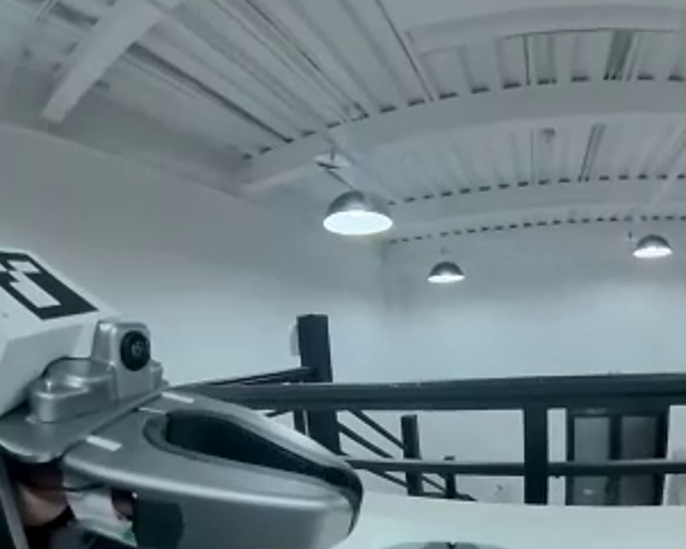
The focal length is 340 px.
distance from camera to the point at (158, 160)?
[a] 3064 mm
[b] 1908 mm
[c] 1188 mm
a
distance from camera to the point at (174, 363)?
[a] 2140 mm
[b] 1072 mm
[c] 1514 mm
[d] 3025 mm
d
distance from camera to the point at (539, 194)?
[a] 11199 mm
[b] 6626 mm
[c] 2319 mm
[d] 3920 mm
d
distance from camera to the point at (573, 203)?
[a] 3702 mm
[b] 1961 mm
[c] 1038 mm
a
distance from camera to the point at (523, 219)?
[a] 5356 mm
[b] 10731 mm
a
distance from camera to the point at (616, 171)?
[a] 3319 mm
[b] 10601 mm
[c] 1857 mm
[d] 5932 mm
a
